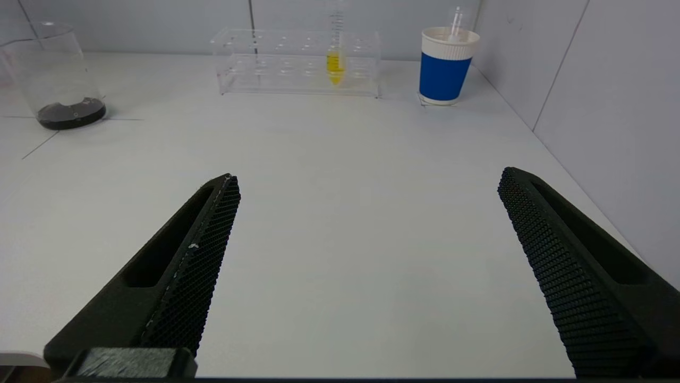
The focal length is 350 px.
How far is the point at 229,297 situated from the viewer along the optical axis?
243mm

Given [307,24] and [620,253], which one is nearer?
[620,253]

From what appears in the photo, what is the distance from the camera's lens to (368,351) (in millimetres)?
215

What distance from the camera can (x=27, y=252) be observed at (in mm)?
269

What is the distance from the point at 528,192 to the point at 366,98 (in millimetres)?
433

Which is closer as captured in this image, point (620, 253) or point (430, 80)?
point (620, 253)

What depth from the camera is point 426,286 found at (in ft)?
0.837

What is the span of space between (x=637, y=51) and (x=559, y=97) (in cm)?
10.4

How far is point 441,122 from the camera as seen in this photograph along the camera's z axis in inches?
18.13

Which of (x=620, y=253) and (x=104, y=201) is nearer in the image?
(x=620, y=253)

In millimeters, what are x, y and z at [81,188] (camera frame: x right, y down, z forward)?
(-253, -8, 332)

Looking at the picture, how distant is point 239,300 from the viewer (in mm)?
241

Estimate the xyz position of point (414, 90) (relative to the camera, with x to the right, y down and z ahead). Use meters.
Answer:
(0.112, -0.165, 0.541)

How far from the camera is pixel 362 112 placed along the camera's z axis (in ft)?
1.559

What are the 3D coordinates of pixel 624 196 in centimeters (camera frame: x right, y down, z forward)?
(25.0, 0.0, 30.4)

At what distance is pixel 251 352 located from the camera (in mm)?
213

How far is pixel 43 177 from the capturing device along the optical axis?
34.4 cm

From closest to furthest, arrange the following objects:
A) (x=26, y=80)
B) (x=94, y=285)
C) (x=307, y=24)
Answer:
(x=94, y=285) → (x=26, y=80) → (x=307, y=24)

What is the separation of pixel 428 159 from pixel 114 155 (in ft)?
1.143

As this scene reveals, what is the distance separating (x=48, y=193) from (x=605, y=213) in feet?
1.735

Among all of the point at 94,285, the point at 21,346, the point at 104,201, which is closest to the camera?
the point at 21,346

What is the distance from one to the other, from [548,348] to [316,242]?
17.8 cm

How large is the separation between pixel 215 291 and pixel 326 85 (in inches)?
14.66
